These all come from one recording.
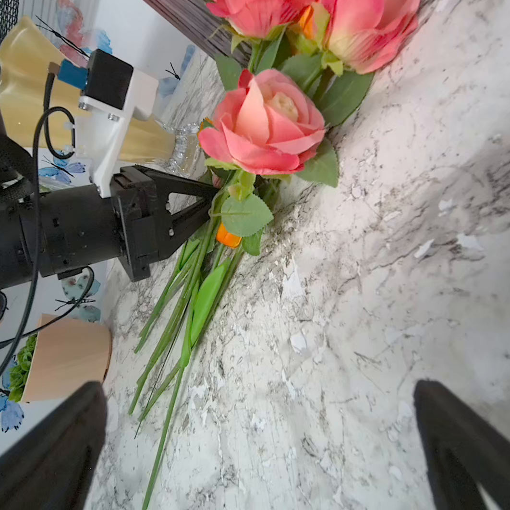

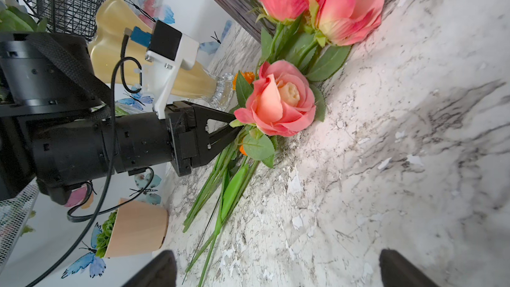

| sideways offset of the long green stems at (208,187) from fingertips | left by 4.7 inches |
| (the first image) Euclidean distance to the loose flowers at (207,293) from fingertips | 8.5 inches |
